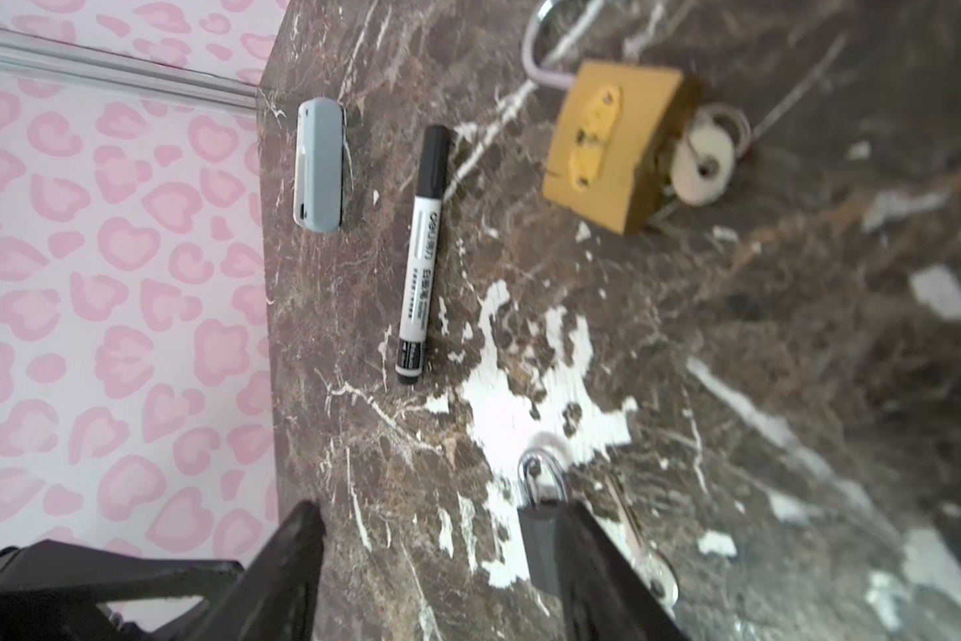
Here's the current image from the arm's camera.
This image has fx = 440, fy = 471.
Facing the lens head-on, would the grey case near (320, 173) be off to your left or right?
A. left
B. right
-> B
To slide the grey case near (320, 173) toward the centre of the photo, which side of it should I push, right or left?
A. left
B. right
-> A
